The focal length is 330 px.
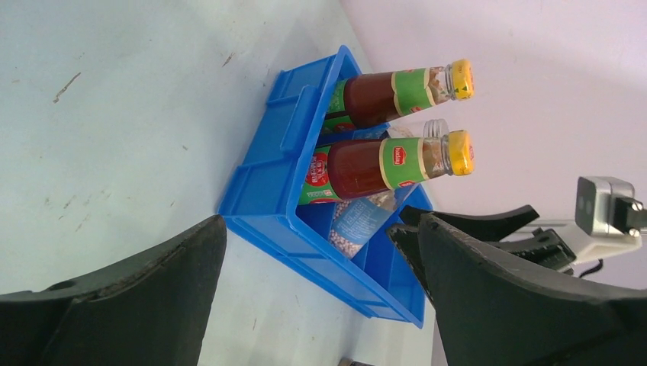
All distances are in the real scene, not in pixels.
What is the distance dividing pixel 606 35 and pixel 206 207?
1.898 feet

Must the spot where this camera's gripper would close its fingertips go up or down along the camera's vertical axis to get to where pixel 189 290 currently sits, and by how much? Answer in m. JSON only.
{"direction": "down", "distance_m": 0.018}

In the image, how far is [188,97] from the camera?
26.6 cm

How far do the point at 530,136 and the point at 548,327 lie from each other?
2.267 ft

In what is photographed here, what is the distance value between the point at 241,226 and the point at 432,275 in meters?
0.189

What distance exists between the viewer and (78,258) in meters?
0.194

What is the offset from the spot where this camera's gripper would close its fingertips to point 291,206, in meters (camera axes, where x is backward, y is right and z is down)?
(-0.086, -0.023, -0.002)

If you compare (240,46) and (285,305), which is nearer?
(240,46)

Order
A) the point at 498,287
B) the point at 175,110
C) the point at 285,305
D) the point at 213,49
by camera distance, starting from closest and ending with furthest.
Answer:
the point at 498,287
the point at 175,110
the point at 213,49
the point at 285,305

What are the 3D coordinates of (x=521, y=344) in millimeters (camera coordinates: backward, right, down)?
(-73, 44, 36)

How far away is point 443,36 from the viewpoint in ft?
1.716

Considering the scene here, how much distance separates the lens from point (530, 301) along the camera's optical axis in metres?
0.069

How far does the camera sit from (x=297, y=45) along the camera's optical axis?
0.401 meters

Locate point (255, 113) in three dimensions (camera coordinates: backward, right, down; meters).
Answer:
(-0.331, -0.071, -0.071)

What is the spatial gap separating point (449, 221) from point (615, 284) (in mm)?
703

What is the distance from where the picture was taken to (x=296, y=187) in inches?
9.58

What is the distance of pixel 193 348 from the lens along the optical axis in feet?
0.367

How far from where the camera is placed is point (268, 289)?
12.94 inches

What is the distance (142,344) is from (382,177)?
0.665 ft

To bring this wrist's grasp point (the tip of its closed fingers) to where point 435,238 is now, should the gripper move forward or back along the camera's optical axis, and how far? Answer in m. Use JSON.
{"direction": "back", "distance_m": 0.023}

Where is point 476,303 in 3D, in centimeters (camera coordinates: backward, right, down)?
(-9.3, 4.3, 3.4)

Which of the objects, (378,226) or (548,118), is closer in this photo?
(378,226)

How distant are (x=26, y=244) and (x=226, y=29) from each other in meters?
0.231

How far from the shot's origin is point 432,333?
79.8cm

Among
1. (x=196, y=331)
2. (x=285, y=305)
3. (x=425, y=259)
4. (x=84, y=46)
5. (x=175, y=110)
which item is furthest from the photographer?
(x=285, y=305)

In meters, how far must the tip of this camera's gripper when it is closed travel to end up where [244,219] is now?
0.138
